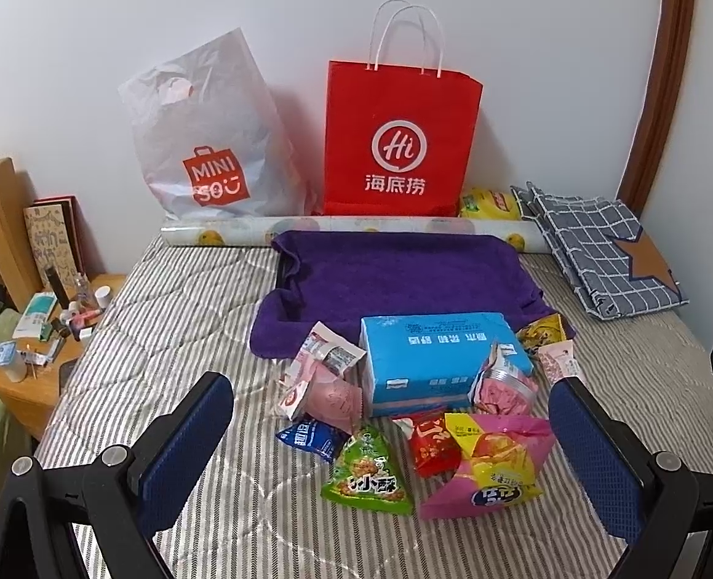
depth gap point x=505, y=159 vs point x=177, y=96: 26.3 centimeters
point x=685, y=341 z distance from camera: 43.6 centimeters
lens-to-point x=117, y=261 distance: 77.3 centimeters
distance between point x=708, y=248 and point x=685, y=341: 23.4 centimeters
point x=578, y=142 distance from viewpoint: 65.2 centimeters
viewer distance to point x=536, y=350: 38.4 centimeters
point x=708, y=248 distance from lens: 49.4 centimeters
